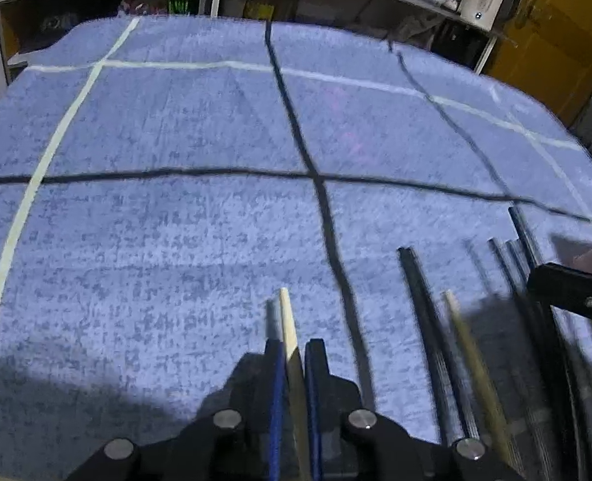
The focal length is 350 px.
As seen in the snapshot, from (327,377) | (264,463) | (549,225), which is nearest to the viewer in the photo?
(264,463)

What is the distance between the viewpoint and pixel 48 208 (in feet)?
0.485

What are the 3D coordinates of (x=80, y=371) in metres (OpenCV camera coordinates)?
(-0.081, 0.048, 0.108)

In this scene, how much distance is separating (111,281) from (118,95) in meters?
0.161

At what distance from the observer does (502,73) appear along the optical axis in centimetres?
122.7

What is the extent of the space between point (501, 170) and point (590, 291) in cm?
18.3

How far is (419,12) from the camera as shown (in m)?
1.156

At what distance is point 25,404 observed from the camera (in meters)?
0.092

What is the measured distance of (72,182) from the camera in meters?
0.162

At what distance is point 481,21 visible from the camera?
95.4cm

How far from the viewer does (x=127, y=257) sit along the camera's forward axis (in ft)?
0.469

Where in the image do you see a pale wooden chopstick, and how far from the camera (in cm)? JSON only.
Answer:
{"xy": [287, 324], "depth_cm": 13.1}

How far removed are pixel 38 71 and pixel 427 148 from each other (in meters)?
0.349

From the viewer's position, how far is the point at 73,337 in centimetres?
11.5

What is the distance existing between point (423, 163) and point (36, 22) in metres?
1.303

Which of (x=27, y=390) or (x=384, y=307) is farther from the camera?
(x=384, y=307)

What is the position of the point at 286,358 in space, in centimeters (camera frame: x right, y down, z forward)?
(-0.3, 4.2, 12.0)

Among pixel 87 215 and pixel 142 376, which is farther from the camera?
pixel 87 215
